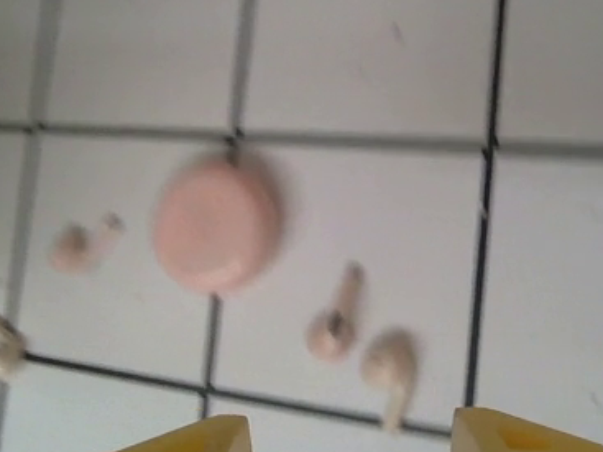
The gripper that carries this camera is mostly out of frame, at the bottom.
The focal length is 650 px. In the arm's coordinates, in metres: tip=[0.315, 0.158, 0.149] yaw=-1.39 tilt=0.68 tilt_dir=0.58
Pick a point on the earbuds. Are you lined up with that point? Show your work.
Earbuds: pixel (388, 364)
Going straight down, the gripper lands at: (469, 366)
Offset right in the image ≈ -0.028 m
Offset up in the image ≈ 0.000 m
Image right, in the arm's axes = (cos(yaw), sin(yaw)) = (cos(-1.39), sin(-1.39)) = (0.180, -0.984)
Image up, in the arm's axes = (-sin(yaw), cos(yaw)) = (0.984, 0.180)
Move = offset right * image right + offset up * image up = -0.028 * (0.180, -0.984) + 0.000 * (0.984, 0.180) = (-0.005, 0.028) m
Target = tip + move = (0.315, 0.158) + (-0.005, 0.028) = (0.310, 0.186) m
Distance to move = sqrt((-0.005)^2 + 0.028^2) = 0.028 m
Lined up (within 0.02 m)? 0.028 >= 0.02, so no
